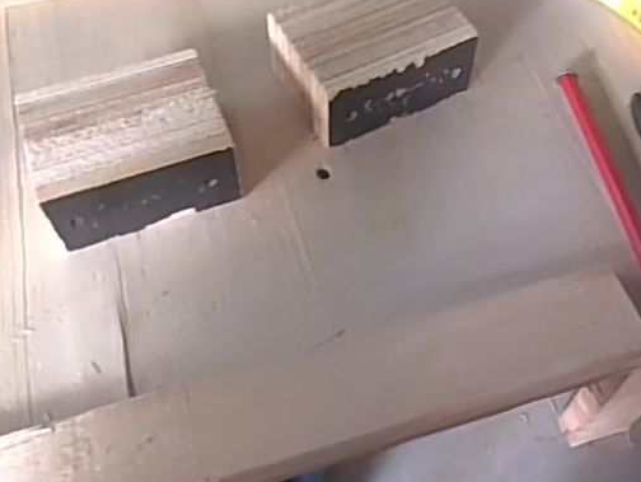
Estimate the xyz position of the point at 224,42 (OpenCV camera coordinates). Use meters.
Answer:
(-0.076, -0.157, 0.588)

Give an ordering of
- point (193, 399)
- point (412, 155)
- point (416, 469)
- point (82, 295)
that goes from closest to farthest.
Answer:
1. point (193, 399)
2. point (82, 295)
3. point (412, 155)
4. point (416, 469)

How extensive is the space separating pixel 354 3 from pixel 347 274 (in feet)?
0.642

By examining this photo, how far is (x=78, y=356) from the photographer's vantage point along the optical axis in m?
0.449

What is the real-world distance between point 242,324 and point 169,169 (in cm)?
10.5

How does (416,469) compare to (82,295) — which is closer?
(82,295)

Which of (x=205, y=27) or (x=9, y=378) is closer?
(x=9, y=378)

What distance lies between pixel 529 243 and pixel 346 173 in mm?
133

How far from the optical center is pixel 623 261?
0.467m

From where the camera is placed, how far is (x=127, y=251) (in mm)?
490

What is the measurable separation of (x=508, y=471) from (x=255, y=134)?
70.1cm

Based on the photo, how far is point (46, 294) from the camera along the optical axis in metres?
0.475

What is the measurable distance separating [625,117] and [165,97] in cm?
32.3

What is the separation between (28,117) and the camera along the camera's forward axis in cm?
47.2

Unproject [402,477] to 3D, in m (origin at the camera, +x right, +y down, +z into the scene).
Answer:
(0.112, 0.321, 1.018)

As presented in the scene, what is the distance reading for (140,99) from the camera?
47.8cm

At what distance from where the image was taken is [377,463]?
3.452 ft

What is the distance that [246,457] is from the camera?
1.324ft

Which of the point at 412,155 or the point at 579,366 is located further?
the point at 412,155

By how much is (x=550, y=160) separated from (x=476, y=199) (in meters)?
0.065

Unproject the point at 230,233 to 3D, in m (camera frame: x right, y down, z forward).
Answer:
(-0.059, -0.005, 0.496)

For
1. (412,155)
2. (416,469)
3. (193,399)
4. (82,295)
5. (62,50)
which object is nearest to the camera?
(193,399)

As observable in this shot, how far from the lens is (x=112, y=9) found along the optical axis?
1.996 ft
